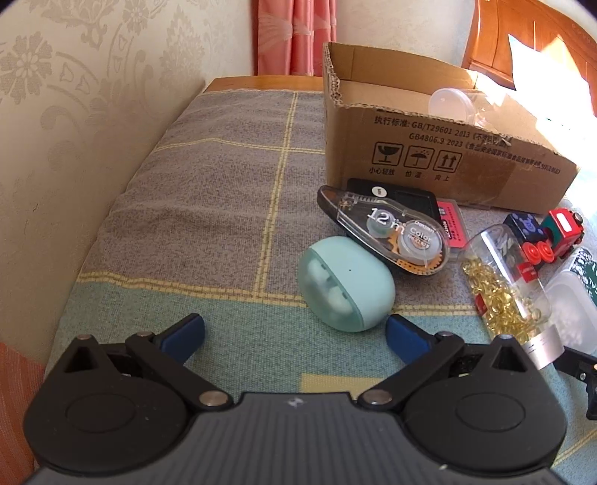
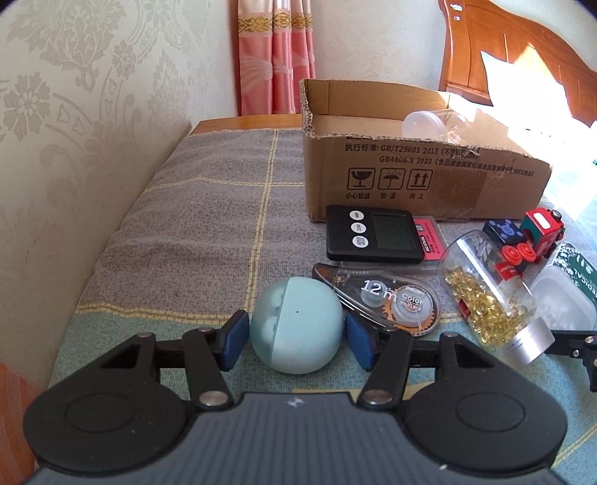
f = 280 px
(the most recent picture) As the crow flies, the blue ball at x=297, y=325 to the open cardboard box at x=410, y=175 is 143mm.
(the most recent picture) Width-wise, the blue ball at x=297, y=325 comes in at 48mm.
